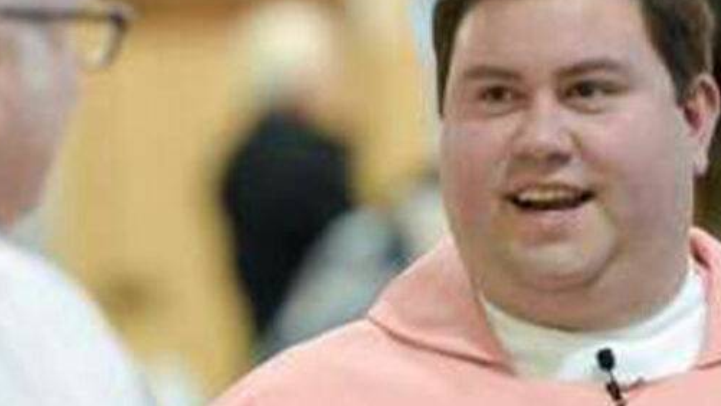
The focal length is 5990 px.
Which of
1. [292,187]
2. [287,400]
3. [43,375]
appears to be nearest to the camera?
[43,375]

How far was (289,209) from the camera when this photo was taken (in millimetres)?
17144

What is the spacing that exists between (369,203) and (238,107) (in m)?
1.55

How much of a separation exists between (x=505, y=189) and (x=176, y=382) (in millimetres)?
8292

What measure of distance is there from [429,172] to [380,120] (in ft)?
17.0

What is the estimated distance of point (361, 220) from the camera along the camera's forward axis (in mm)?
14414

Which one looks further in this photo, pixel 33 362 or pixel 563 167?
pixel 563 167

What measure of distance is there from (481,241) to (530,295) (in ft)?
0.24

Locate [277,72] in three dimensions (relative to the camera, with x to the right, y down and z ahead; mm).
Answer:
(-242, -377, 17346)

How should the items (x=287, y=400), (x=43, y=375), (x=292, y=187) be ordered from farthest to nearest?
1. (x=292, y=187)
2. (x=287, y=400)
3. (x=43, y=375)

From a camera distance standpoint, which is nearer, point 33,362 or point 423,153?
point 33,362

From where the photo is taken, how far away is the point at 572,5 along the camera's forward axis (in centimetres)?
583

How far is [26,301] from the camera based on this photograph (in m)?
3.93

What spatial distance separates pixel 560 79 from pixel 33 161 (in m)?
1.70

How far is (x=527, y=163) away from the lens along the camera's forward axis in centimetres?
577

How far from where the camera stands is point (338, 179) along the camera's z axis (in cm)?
1703

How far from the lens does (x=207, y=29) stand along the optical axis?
19.9 metres

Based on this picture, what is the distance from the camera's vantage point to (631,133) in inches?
229

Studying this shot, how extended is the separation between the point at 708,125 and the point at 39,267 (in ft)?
6.97

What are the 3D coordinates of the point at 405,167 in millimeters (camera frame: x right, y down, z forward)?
(146, -115, 19566)

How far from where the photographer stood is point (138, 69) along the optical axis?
1989 cm

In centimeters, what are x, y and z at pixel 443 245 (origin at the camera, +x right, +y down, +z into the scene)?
(9, 4, 610)

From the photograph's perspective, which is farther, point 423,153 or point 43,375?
point 423,153
